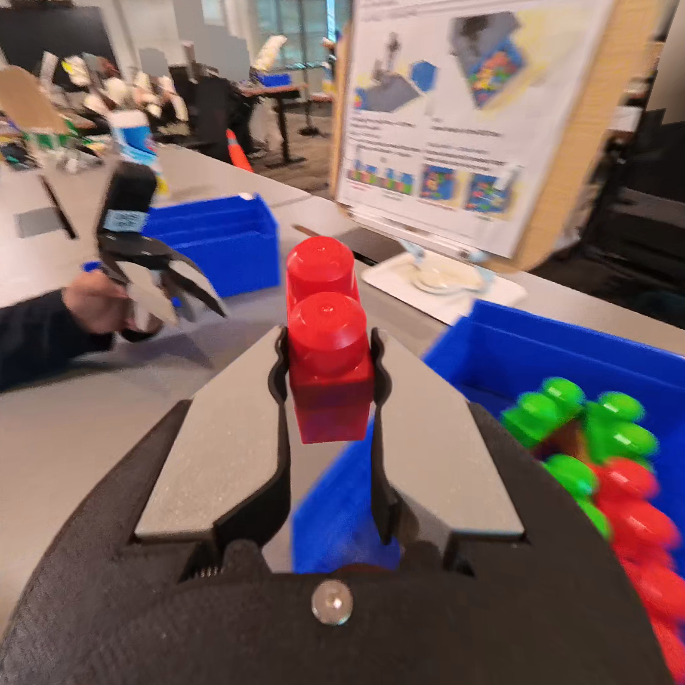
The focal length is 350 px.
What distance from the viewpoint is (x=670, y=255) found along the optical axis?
1457mm

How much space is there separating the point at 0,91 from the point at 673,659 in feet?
7.695

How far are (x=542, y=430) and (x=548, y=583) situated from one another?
0.264m

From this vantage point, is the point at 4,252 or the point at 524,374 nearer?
the point at 524,374

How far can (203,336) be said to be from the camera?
1.646ft

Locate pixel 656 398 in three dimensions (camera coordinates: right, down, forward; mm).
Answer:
(270, 51, 307)

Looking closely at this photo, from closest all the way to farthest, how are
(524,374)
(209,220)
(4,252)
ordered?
(524,374), (209,220), (4,252)

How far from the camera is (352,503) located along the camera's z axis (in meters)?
0.257

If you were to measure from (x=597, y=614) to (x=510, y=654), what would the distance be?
18 mm

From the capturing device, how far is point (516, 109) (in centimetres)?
34.6

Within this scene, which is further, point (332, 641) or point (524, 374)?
point (524, 374)

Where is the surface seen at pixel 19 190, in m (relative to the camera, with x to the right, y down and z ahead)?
(-1.145, -0.526, 1.219)

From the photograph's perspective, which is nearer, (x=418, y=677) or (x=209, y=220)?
(x=418, y=677)

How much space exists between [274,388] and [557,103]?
373 millimetres

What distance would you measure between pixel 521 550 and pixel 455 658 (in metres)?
0.024

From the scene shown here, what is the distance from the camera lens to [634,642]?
4.8 centimetres

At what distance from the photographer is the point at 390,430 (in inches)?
3.29

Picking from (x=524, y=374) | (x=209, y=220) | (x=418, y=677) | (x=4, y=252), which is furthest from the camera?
(x=4, y=252)

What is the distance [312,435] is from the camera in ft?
0.488

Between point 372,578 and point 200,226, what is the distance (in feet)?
2.447

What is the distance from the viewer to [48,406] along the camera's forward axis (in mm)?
399

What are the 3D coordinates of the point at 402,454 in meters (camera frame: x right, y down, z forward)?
(0.013, 0.026, 0.077)

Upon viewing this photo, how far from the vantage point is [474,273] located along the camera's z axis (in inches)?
24.00
